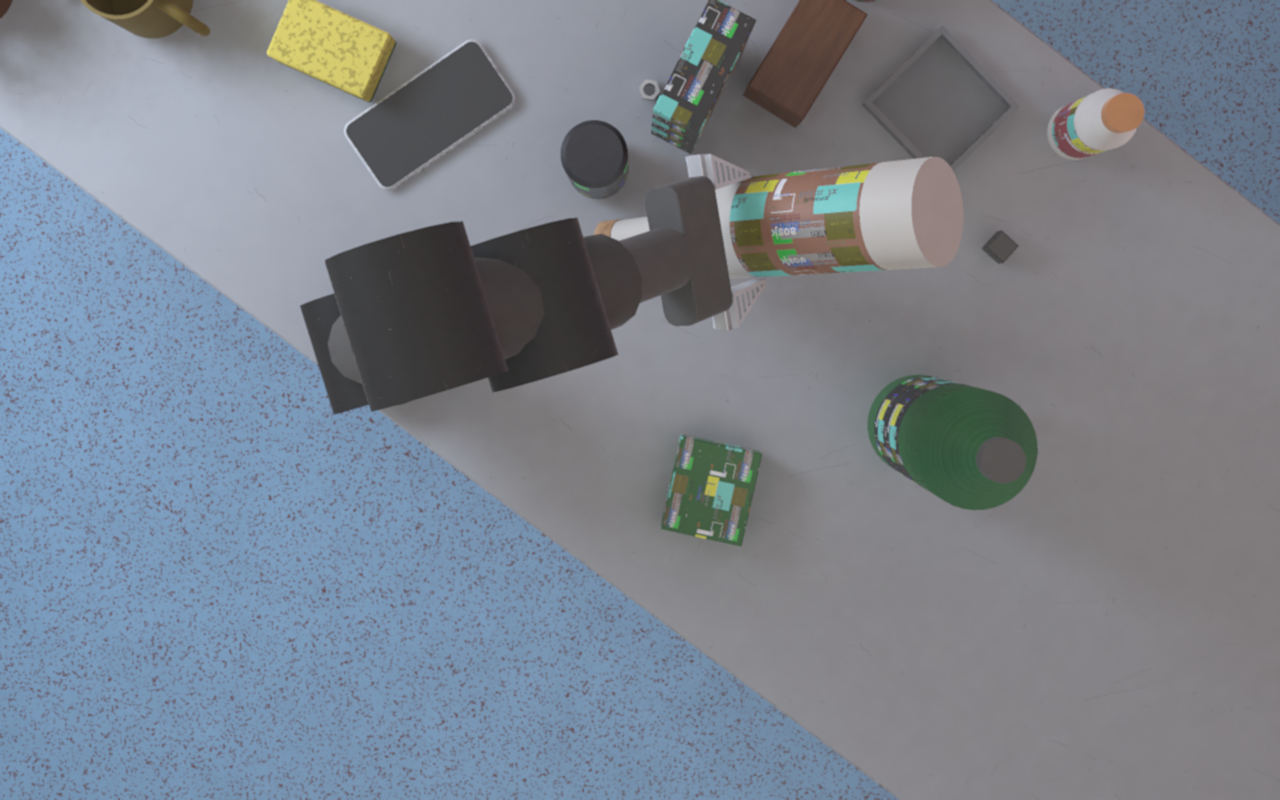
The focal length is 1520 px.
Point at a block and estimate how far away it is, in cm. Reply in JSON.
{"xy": [804, 57], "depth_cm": 124.8}
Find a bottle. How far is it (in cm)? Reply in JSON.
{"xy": [954, 440], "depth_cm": 106.5}
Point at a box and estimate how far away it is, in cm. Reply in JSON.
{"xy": [711, 490], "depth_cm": 130.5}
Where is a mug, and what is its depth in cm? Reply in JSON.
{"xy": [149, 16], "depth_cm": 123.8}
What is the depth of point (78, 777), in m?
2.021
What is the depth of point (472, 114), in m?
1.305
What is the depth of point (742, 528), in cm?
130.7
